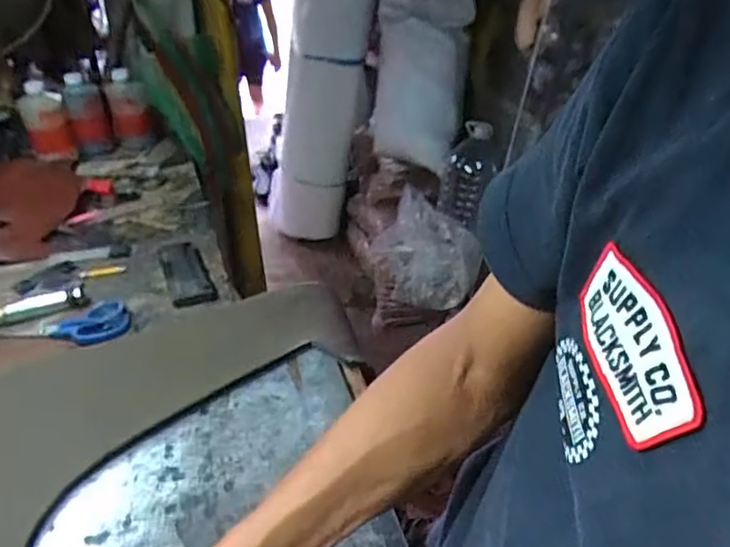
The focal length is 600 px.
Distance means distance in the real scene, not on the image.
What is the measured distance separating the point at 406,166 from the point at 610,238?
1.941 m

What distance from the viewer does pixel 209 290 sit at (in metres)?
0.825

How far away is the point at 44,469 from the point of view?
31.12 inches

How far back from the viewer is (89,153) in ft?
4.112

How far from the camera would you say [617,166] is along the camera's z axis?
24.1 centimetres

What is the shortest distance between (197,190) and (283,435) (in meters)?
0.619

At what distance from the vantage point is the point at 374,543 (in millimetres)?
499

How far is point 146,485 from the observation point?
0.565 metres

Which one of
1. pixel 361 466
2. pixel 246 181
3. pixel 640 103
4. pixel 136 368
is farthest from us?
pixel 246 181

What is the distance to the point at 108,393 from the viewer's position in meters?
0.780

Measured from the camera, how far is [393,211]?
7.476ft

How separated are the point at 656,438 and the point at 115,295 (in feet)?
2.487

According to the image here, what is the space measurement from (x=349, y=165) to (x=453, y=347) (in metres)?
1.924

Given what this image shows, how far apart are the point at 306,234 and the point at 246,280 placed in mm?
950

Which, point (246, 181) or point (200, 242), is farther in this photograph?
point (246, 181)

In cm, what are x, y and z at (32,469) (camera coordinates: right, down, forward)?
(-41.7, 24.7, 78.8)

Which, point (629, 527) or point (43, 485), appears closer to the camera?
point (629, 527)

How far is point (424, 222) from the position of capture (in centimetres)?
196.9

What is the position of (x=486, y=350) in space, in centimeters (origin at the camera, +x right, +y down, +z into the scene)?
(7.8, 4.9, 37.5)

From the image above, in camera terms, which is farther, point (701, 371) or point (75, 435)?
point (75, 435)

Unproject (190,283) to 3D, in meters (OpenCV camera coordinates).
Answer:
(-0.237, 0.014, 0.839)

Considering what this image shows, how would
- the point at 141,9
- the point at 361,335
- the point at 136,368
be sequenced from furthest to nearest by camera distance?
1. the point at 361,335
2. the point at 141,9
3. the point at 136,368

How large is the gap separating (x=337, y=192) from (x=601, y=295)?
2123 millimetres
